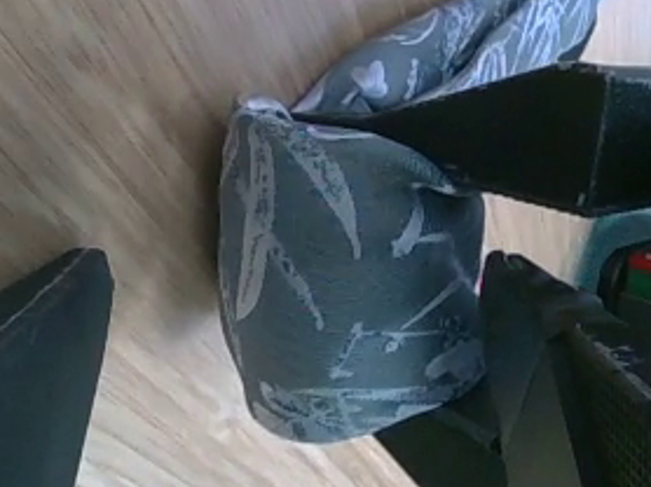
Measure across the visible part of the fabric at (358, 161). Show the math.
True size: about 4.7 cm
Endpoints: (230, 120), (482, 201)
Size in the image = sqrt((482 - 230)^2 + (201 - 120)^2) = 265 px
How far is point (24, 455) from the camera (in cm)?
10.6
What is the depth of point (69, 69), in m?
0.135
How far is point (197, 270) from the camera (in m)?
0.183
